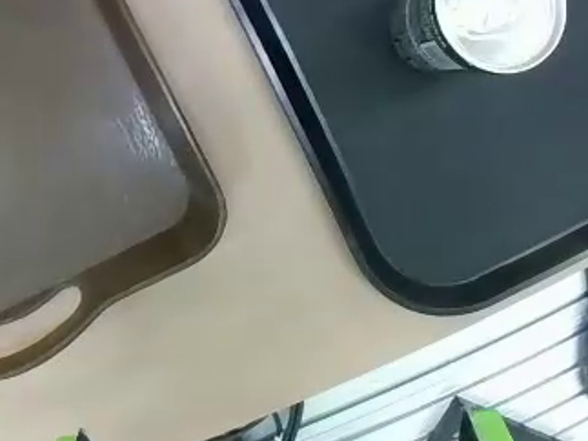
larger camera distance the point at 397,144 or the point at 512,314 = The point at 512,314.
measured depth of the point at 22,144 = 346 millimeters.
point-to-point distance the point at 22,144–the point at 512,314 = 410 millimeters.
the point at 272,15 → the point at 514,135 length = 149 millimeters.
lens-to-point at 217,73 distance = 348 millimeters.
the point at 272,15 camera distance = 339 millimeters.
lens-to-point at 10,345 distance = 367 millimeters.
